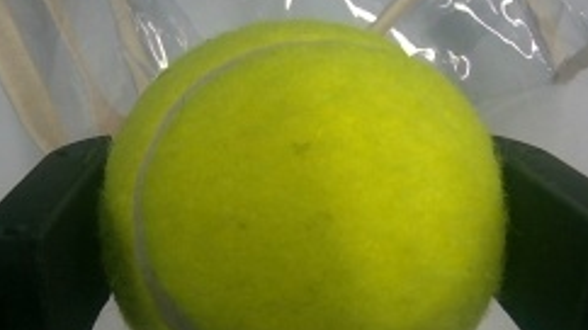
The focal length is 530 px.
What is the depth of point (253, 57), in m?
0.08
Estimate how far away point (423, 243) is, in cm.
7.7
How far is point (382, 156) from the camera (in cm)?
7.6
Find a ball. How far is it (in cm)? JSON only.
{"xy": [304, 222], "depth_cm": 7.3}
